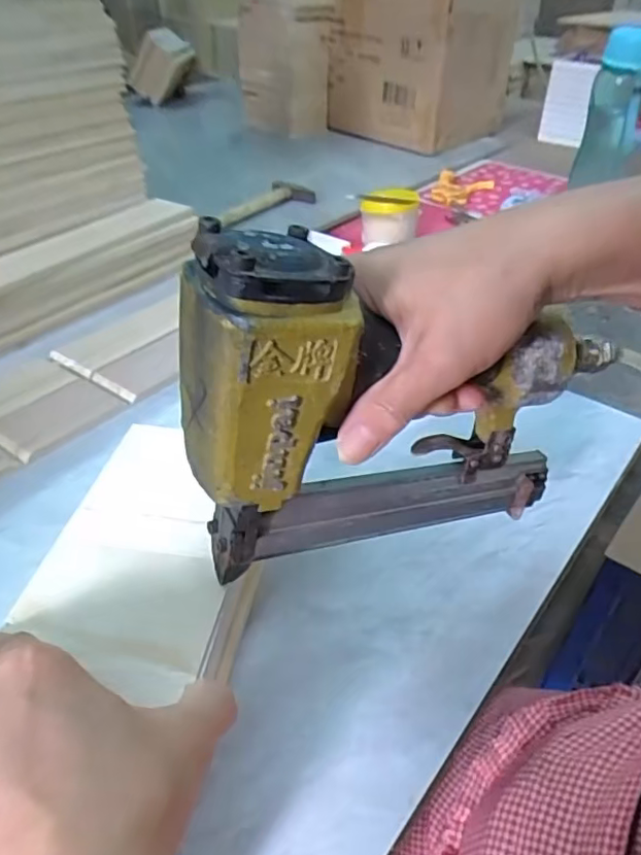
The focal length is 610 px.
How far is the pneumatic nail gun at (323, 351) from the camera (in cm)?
28.5
